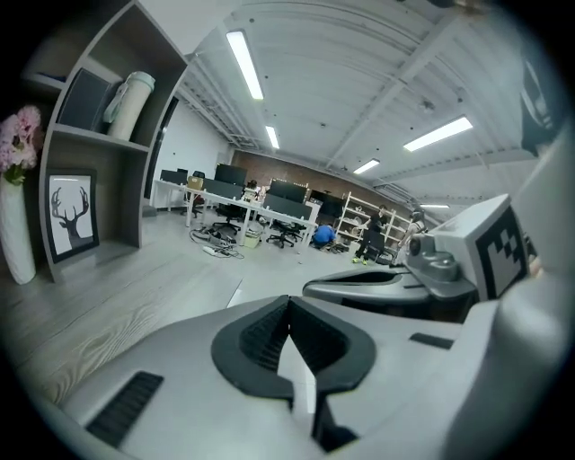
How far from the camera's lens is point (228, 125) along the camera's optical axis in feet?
10.731

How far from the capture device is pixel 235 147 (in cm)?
446.0

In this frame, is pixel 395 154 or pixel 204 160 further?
pixel 204 160

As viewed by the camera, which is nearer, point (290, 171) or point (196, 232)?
point (196, 232)

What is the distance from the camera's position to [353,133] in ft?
7.313

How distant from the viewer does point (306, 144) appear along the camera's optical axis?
142.63 inches

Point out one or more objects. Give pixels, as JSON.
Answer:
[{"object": "vase", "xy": [16, 234]}]

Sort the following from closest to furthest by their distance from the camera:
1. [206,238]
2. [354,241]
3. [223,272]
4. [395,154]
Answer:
[223,272] → [206,238] → [395,154] → [354,241]

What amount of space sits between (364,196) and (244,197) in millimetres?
4168

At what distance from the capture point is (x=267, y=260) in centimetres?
211.9

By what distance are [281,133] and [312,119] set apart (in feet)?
4.043

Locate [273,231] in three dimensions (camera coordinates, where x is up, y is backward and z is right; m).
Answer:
(-0.060, -3.876, -0.357)

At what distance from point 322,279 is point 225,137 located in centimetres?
545.5

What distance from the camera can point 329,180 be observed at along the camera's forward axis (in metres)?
4.446

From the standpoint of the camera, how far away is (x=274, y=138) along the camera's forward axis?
3172 millimetres

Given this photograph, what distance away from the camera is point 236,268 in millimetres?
1643

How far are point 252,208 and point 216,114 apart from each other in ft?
10.021

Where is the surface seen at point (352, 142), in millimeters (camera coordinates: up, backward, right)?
(2110, -2771, 1614)
